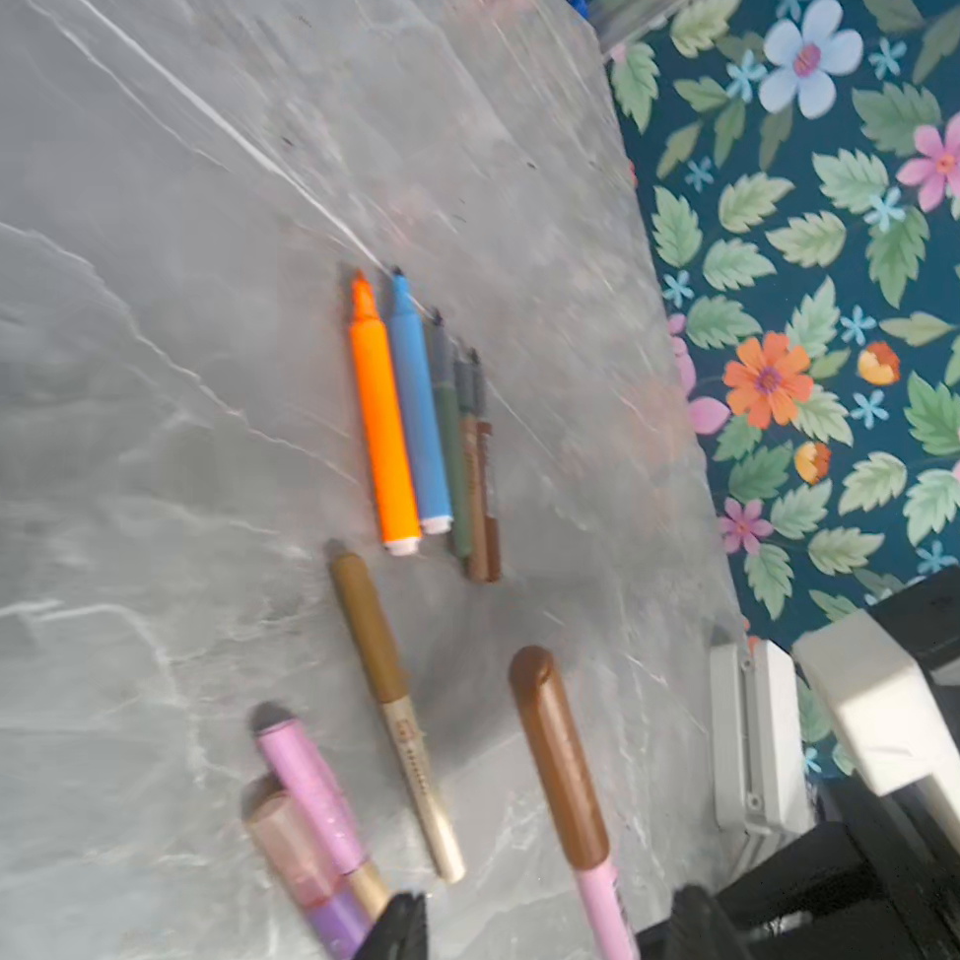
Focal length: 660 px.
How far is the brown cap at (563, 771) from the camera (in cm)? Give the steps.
Real span ≈ 5.8 cm
Edge pixels: (526, 648), (592, 867)
Apparent span = √((592 − 526)² + (867 − 648)²) = 229 px
Distance from the camera = focal length × real span / apparent span = 660 × 5.8 / 229 = 16.7 cm
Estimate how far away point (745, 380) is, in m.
0.69
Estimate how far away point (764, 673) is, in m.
0.55
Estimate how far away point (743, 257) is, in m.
0.67
